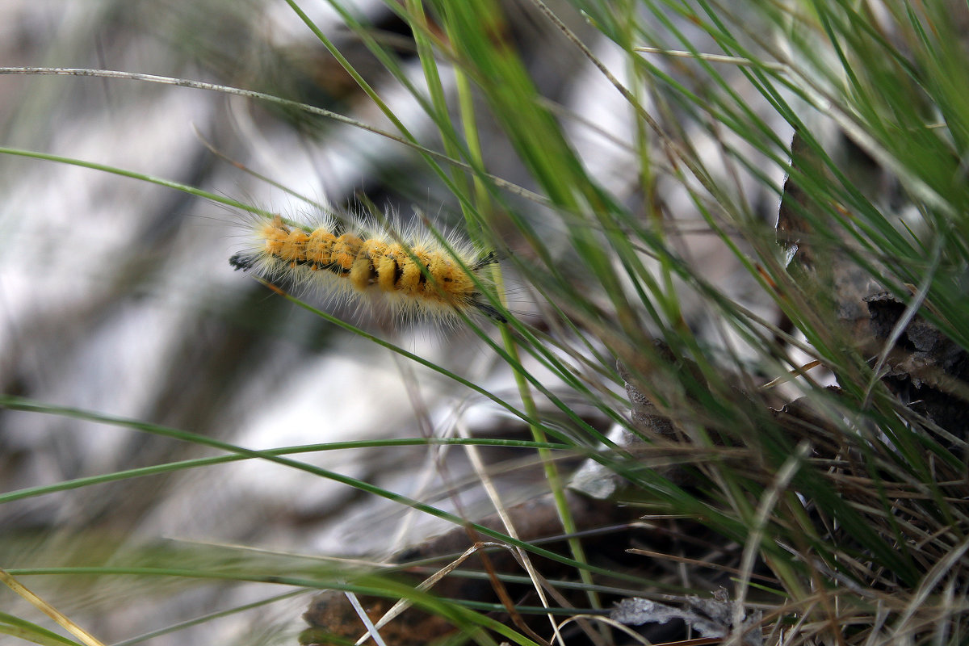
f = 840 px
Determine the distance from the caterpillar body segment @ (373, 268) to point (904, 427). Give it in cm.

5.4

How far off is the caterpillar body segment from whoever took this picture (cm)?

9.2

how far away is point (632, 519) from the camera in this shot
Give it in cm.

9.0

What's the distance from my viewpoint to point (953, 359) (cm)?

7.6

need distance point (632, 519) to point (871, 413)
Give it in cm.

3.1

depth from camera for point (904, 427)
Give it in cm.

6.8

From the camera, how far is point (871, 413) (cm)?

6.7

